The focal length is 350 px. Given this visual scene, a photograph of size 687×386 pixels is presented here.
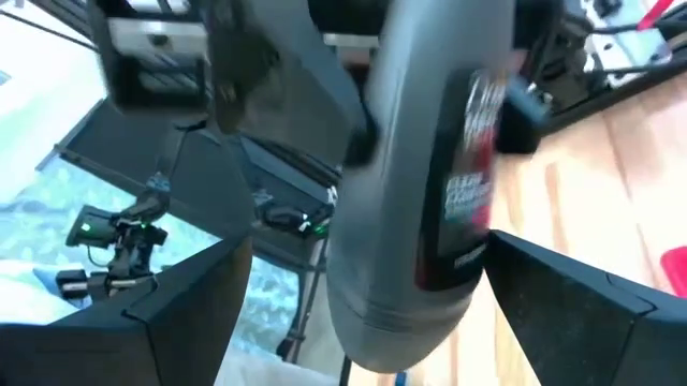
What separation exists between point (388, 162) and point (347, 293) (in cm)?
3.9

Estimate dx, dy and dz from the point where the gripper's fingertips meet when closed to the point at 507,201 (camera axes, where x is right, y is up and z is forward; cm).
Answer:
(20.0, 0.9, 33.9)

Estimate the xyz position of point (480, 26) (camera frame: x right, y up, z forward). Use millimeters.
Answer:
(29, 35, 72)

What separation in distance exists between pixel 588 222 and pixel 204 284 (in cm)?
39.0

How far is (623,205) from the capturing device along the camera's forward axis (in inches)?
13.04

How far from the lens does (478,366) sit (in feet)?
1.191

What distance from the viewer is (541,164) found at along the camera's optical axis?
1.420 ft

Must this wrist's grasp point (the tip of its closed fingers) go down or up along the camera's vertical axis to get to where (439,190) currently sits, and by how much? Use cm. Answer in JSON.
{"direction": "up", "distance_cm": 1.9}

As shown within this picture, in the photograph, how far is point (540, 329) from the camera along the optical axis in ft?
0.286

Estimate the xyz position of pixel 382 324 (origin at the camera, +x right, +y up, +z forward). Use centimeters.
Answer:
(1.0, -3.4, 9.1)

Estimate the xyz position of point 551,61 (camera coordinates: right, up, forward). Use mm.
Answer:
(219, 139, 364)

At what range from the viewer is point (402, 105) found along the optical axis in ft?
0.252

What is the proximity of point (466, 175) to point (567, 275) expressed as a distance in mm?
32

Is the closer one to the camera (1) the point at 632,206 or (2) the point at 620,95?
(1) the point at 632,206

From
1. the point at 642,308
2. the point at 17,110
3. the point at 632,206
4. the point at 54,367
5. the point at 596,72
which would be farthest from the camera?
the point at 17,110

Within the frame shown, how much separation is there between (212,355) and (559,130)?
0.478m

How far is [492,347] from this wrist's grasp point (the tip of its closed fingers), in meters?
0.324

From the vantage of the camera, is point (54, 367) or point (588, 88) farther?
point (588, 88)

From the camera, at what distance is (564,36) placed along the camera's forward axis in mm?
343

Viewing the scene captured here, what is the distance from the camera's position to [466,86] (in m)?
0.074

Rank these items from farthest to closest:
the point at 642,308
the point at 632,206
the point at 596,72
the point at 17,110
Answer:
the point at 17,110, the point at 596,72, the point at 632,206, the point at 642,308

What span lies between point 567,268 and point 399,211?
0.042 metres

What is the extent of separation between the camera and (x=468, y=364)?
0.373m

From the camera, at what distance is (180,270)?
78 millimetres

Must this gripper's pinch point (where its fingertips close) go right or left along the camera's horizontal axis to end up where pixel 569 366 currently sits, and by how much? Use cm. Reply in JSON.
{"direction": "right", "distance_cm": 4.1}
